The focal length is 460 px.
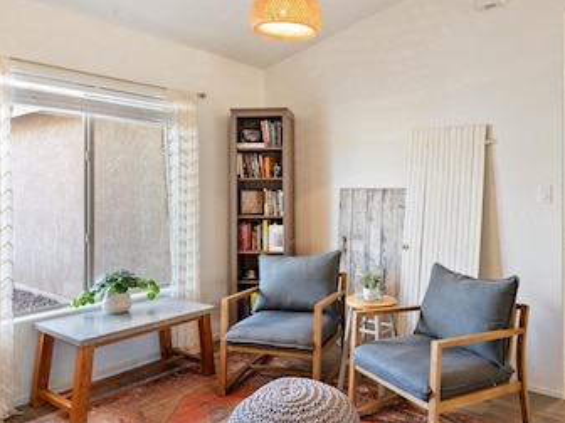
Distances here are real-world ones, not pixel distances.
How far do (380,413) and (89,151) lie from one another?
2.66 metres

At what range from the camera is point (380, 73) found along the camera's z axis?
3.66 m

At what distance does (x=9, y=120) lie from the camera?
2939mm

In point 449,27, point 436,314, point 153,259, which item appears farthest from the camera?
point 153,259

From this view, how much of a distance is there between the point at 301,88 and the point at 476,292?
258cm

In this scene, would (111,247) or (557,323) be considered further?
(111,247)

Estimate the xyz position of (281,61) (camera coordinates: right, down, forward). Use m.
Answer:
(0.01, -1.45, 4.38)

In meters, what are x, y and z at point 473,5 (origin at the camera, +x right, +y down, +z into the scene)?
(1.37, -1.47, 3.08)

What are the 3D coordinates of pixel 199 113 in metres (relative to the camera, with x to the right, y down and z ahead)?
(-0.69, -0.85, 4.02)

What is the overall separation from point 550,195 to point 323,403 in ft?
6.38

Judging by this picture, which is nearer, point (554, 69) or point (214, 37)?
point (554, 69)

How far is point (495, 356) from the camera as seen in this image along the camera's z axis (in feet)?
7.59

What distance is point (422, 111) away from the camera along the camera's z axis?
3413 millimetres

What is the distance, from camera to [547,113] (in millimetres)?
2774

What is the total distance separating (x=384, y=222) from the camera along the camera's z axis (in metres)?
3.68

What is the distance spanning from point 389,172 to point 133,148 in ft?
6.64

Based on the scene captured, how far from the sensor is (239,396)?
3.03 meters

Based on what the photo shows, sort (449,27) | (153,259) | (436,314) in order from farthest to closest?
(153,259)
(449,27)
(436,314)

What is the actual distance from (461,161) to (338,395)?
185 centimetres

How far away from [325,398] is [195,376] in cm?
153

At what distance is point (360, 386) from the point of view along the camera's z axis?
10.0ft

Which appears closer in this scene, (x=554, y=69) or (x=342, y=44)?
(x=554, y=69)

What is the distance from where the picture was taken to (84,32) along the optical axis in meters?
3.29
